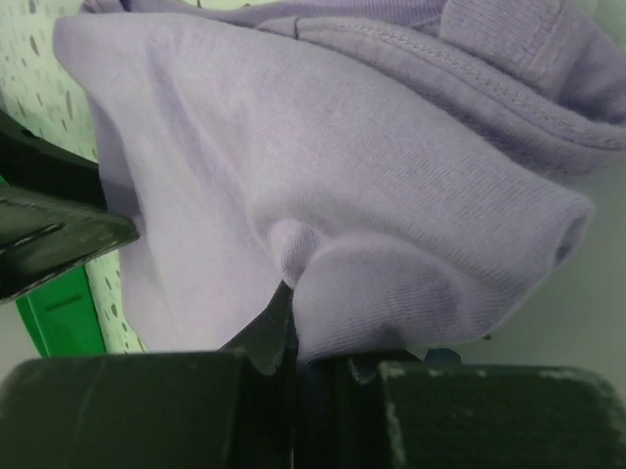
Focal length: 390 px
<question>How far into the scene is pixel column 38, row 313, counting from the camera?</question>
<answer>About 432 millimetres</answer>
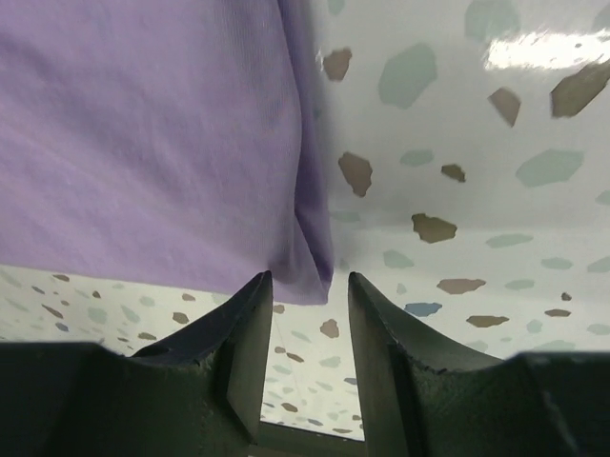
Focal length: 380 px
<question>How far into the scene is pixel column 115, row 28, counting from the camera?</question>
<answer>About 117 millimetres</answer>
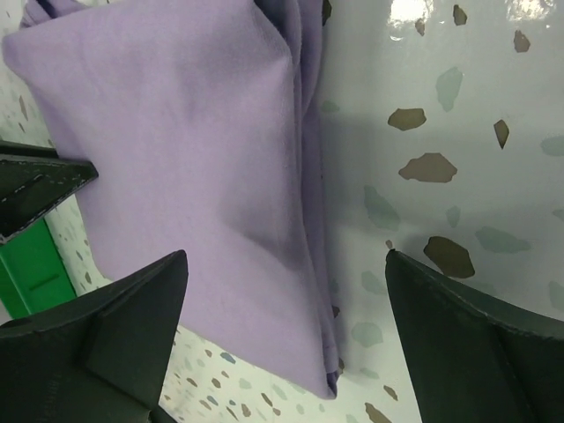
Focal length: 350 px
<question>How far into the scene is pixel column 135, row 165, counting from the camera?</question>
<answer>About 224 millimetres</answer>
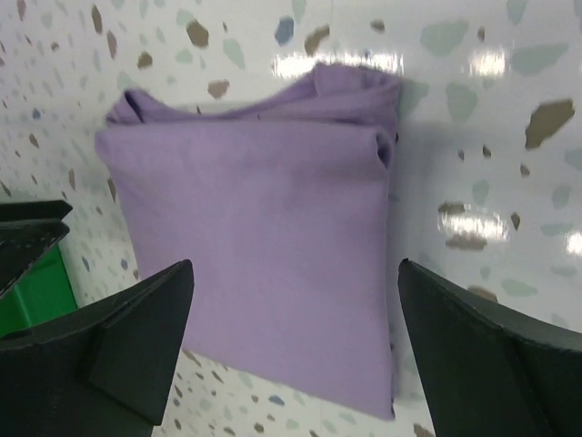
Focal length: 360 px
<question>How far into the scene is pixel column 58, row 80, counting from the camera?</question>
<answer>About 346 millimetres</answer>
